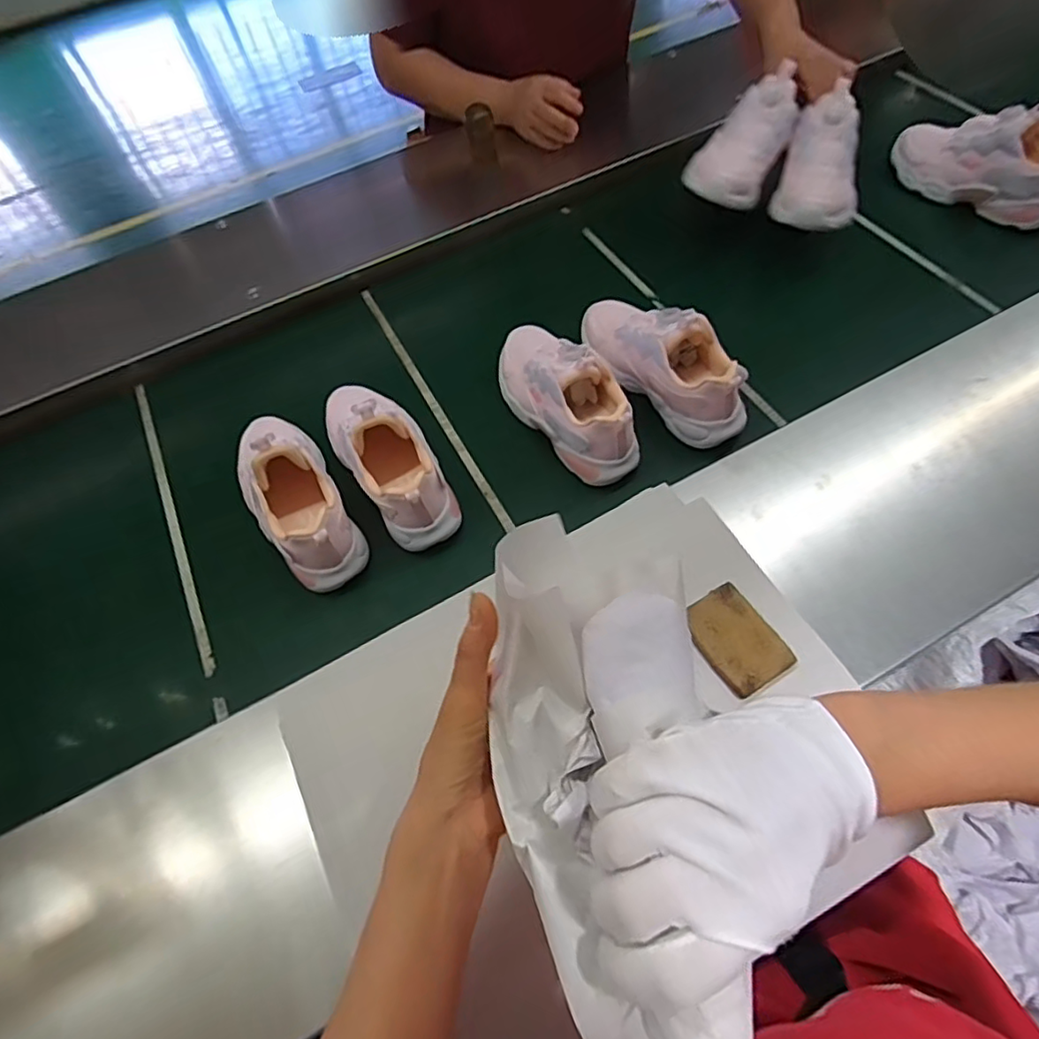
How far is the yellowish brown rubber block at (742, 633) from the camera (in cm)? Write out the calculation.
Edge pixels: (700, 599), (770, 683)
Actual size ≈ 8.0 cm
Size in pixels = √((770 - 700)² + (683 - 599)²) = 109 px
Focal length ≈ 600 px
Distance = focal length · actual size / size in pixels = 600 · 8.0 / 109 = 44.0 cm
